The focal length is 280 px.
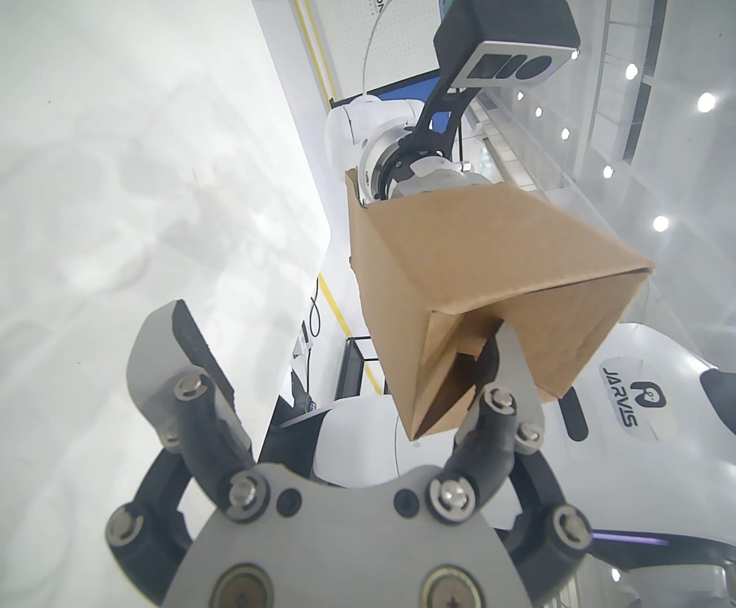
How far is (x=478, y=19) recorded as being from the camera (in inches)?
4.45

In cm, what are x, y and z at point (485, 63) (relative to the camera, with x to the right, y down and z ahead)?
(6.7, -12.3, 13.0)

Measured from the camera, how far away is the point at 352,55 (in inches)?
89.22

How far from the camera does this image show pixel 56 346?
0.571 ft

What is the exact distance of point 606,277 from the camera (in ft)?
0.27

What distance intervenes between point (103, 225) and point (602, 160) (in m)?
5.90

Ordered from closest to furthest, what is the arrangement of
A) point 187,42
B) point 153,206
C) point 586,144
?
point 153,206
point 187,42
point 586,144

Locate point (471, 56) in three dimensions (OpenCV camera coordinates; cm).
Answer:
(5.8, -12.1, 12.4)

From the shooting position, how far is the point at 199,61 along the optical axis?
1.023ft

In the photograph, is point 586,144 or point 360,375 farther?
point 586,144

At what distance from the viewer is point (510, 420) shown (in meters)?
0.08

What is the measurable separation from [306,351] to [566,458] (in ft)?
4.84

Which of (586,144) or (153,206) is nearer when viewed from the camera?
(153,206)

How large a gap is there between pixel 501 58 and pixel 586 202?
5.85 meters

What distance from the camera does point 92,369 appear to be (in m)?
0.20

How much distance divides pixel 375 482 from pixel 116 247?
1.558ft

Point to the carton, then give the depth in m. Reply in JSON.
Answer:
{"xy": [487, 258], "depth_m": 0.091}

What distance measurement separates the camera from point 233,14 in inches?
14.64
